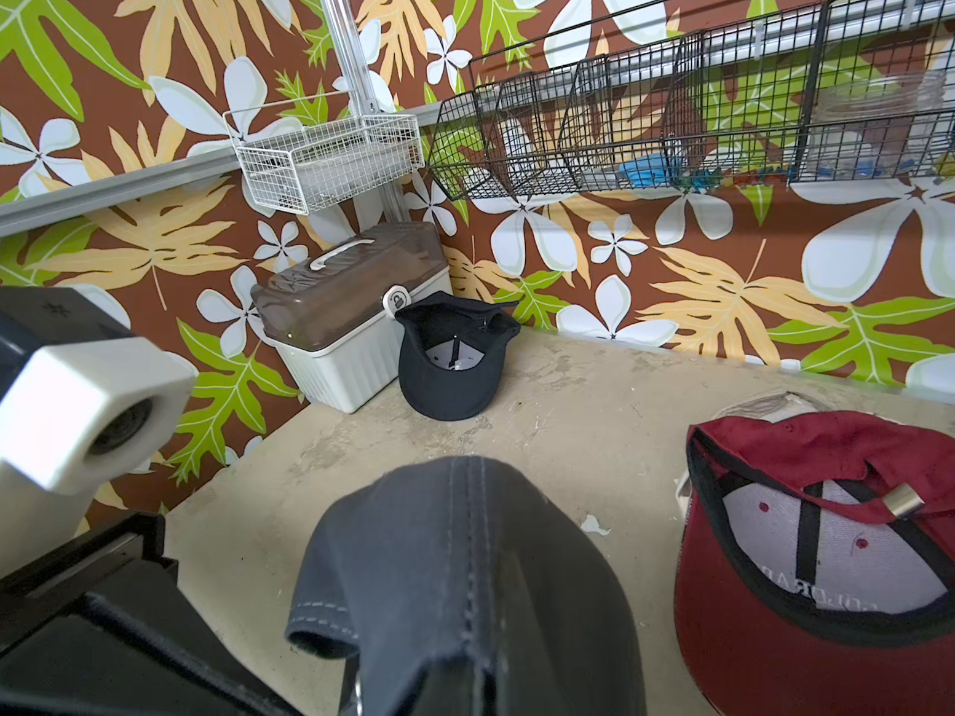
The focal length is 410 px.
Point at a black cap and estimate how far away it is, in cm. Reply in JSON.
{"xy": [459, 333], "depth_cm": 79.3}
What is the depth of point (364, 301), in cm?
69.9
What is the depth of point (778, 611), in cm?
30.0
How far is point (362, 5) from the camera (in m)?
0.724
